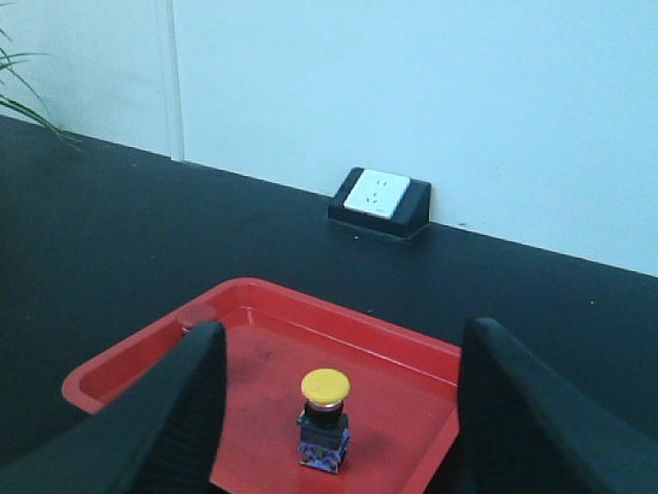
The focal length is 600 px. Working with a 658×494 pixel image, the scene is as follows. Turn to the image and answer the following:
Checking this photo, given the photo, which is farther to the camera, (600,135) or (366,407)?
(600,135)

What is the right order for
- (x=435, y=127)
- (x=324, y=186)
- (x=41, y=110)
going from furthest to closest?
(x=41, y=110) → (x=324, y=186) → (x=435, y=127)

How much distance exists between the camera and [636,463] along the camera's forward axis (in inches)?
2.82

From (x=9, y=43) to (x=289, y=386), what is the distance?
1.27 m

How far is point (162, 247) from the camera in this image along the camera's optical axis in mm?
880

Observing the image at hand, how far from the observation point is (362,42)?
0.94 metres

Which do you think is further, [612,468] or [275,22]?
[275,22]

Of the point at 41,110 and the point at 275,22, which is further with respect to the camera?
the point at 41,110

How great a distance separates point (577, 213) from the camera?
2.828ft

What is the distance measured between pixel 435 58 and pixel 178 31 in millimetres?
538

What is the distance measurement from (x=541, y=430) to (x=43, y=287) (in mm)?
794

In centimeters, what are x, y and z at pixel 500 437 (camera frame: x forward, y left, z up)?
(9.7, -2.7, -3.1)

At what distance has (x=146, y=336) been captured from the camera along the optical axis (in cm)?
62.0

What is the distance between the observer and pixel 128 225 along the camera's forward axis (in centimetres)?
94.9

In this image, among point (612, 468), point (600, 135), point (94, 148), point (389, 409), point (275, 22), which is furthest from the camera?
point (94, 148)

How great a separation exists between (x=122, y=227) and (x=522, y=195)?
619 mm

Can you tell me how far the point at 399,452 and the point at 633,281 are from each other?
0.48 m

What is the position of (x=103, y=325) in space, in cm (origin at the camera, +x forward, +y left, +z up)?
(69.3, 25.6, -8.9)

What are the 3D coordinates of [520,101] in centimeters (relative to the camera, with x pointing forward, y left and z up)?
(84.6, -27.5, 20.9)

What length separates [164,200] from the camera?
105.5 cm

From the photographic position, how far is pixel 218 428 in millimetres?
115

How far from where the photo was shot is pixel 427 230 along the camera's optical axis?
0.96 m

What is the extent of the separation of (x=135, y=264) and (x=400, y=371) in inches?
16.23
